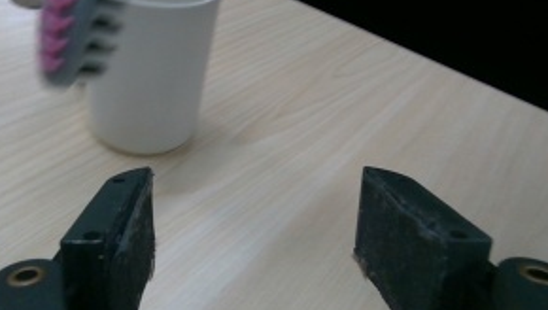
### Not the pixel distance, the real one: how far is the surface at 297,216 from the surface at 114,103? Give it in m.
Estimated: 0.122 m.

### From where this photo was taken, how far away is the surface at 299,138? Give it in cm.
It's roughly 29.8 cm from the lens.

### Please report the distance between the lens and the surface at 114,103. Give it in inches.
The depth is 8.6 in.

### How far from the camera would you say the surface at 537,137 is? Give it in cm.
Depth: 38.3 cm.

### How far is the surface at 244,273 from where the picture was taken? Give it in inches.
I'd say 8.0 in.

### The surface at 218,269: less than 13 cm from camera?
Nope

